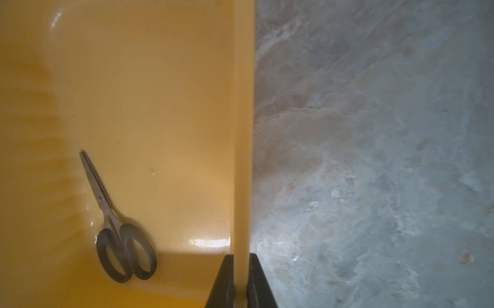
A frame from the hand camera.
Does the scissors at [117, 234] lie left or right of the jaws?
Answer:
Left.
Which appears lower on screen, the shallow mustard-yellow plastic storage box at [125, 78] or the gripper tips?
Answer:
The gripper tips.
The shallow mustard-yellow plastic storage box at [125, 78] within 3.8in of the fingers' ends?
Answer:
Nope.
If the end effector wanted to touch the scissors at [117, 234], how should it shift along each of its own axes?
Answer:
Left: 4.4in, down: 1.5in and forward: 2.0in.
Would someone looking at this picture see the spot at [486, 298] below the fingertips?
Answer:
Yep.
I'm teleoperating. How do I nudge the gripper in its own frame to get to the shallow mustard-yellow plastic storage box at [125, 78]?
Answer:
Left: 3.3in, up: 3.3in and forward: 2.9in.
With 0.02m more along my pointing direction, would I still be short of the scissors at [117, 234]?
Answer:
Yep.
